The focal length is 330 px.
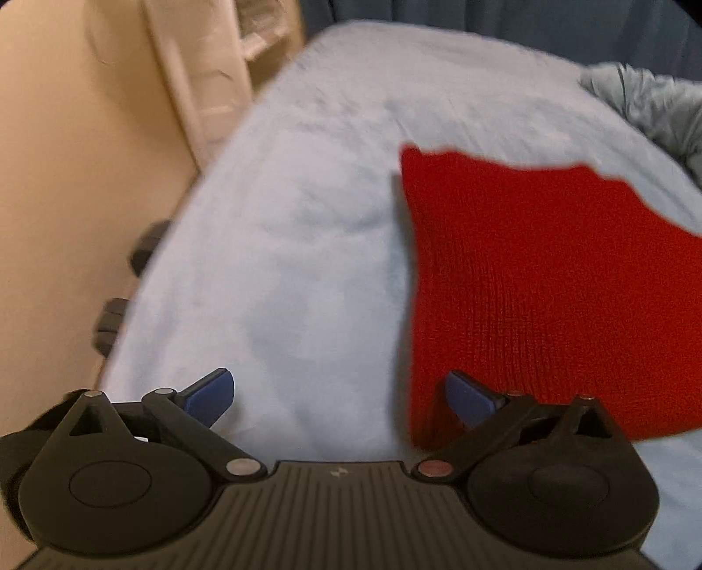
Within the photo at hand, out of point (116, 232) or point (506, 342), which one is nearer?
point (506, 342)

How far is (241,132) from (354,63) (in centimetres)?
35.2

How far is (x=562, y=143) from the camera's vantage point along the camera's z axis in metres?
0.387

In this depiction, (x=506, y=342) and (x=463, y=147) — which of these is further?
(x=463, y=147)

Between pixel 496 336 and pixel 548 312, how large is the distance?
49mm

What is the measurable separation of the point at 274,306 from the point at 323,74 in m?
0.519

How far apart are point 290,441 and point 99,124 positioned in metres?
0.773

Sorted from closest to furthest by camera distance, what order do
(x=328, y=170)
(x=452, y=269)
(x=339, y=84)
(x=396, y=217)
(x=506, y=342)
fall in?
(x=506, y=342) → (x=452, y=269) → (x=396, y=217) → (x=328, y=170) → (x=339, y=84)

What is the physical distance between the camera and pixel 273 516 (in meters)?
0.046

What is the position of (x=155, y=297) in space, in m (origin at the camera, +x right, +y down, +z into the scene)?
(-0.159, 0.004, 0.244)

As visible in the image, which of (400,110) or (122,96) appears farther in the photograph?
(122,96)

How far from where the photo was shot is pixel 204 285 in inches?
9.79

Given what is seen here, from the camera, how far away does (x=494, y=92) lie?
1.612ft

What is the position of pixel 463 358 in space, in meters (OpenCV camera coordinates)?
(0.071, 0.039, 0.182)

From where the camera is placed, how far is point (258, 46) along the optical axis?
0.721 metres

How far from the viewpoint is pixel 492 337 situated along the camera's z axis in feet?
0.616

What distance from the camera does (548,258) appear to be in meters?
0.223

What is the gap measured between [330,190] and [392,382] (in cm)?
19.3

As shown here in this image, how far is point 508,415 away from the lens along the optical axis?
81 mm

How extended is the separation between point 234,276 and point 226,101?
766mm

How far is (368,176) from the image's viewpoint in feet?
1.044

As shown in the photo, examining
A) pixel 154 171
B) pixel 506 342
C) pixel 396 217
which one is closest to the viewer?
pixel 506 342

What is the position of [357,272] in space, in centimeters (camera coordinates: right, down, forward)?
(1.1, -1.5, 24.9)
